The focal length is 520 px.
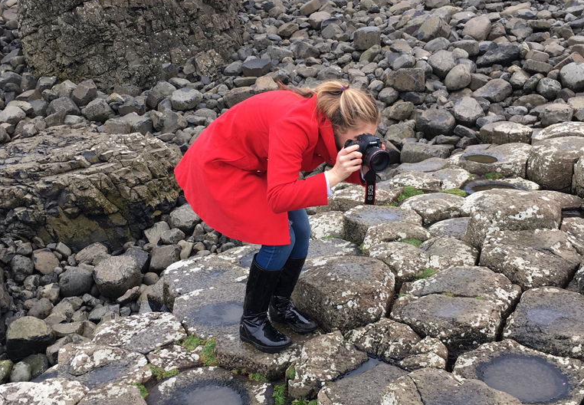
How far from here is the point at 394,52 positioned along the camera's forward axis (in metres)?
10.4

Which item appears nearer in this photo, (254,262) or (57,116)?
(254,262)

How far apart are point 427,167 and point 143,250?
11.4 feet

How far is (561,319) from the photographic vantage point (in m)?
2.91

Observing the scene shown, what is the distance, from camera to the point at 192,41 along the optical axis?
1056 centimetres

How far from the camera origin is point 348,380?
278cm

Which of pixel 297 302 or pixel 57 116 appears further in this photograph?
pixel 57 116

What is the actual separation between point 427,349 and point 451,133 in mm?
5768

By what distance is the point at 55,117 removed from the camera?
8266 millimetres

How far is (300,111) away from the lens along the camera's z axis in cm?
252

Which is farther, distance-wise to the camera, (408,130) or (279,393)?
(408,130)

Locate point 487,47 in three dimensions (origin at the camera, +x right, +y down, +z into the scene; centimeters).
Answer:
(374, -296, 994)

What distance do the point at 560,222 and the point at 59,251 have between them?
5.27m

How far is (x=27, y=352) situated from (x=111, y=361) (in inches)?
72.7

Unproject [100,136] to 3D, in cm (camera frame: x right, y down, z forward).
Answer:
(-264, -92, 723)

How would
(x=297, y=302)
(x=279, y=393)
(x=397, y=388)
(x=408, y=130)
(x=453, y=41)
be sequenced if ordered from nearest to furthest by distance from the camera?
(x=397, y=388) → (x=279, y=393) → (x=297, y=302) → (x=408, y=130) → (x=453, y=41)

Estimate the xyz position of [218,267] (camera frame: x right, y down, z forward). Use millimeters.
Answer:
(-607, 537, 4313)

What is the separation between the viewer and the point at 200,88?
33.2ft

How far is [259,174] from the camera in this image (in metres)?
2.88

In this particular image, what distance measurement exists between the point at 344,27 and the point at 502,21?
134 inches

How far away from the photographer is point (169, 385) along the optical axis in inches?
118

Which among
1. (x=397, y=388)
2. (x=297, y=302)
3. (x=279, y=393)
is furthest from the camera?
(x=297, y=302)

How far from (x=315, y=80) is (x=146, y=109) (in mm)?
3263
